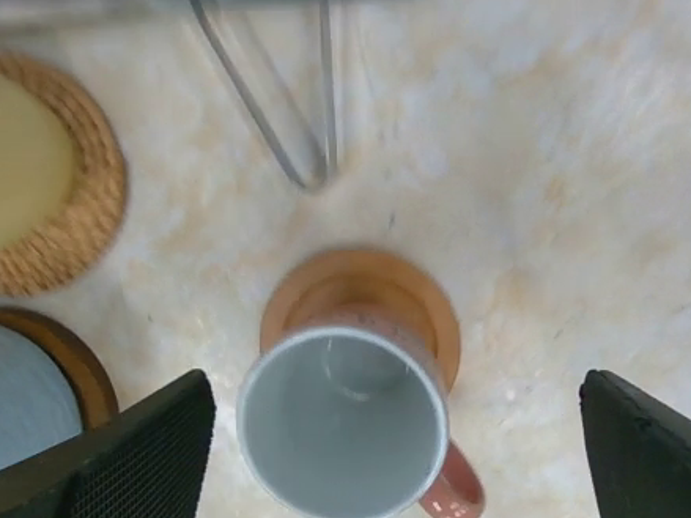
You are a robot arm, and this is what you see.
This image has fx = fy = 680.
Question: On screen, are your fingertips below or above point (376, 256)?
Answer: below

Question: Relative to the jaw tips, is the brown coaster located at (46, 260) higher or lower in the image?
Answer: higher

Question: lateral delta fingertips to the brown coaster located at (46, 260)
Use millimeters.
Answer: left: 161 millimeters

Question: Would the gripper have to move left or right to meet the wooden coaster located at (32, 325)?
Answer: left

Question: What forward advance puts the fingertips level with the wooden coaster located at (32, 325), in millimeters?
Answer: 111 millimeters

